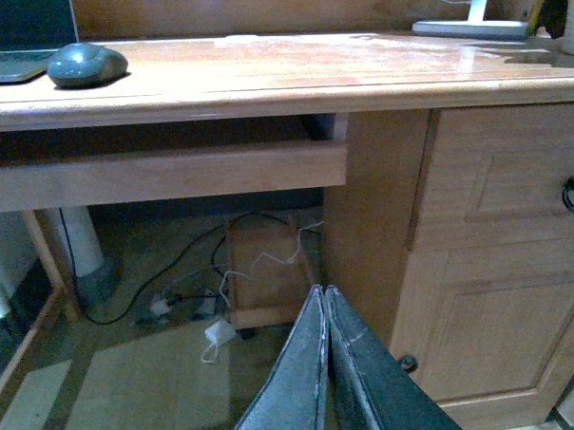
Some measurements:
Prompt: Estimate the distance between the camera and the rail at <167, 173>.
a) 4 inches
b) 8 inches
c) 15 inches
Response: c

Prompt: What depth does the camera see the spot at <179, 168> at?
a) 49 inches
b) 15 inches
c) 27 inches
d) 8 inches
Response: b

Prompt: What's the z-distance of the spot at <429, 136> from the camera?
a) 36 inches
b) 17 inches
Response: b

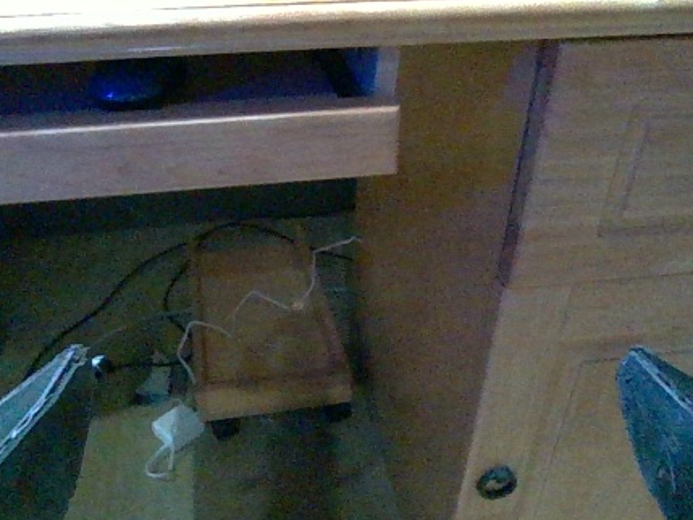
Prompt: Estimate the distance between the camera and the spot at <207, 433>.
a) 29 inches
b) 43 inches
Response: b

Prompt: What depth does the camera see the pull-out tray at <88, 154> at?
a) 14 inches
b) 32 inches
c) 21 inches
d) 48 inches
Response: a

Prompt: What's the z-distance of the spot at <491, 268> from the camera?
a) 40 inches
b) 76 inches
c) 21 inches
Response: c

